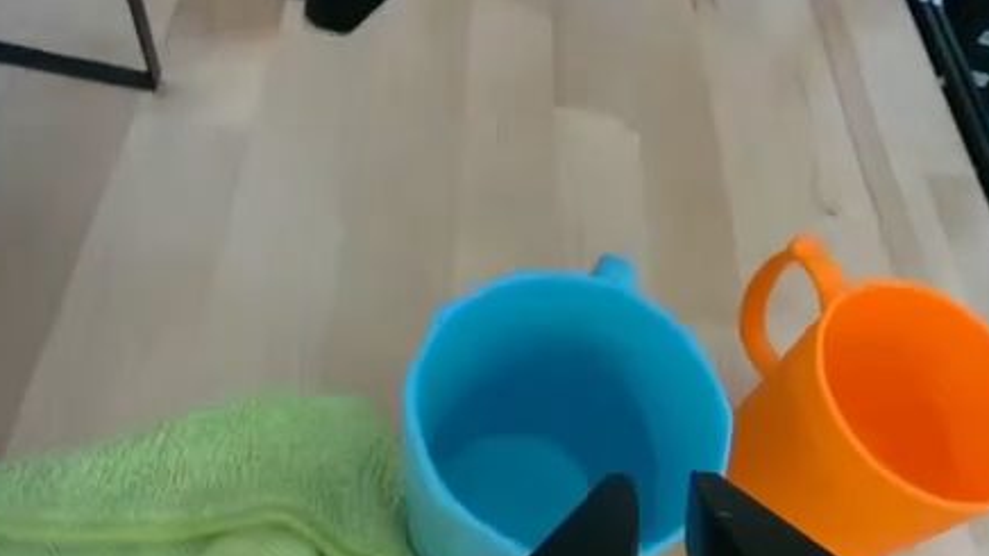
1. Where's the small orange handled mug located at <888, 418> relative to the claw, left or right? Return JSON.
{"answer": "right"}
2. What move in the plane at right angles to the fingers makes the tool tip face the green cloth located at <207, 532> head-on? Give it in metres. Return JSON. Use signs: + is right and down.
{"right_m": -0.128, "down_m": 0.065}
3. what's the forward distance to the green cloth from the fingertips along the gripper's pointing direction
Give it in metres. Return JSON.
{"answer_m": 0.096}
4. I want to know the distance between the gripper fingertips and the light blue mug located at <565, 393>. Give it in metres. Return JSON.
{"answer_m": 0.153}
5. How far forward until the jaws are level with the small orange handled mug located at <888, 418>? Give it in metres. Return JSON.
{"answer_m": 0.178}
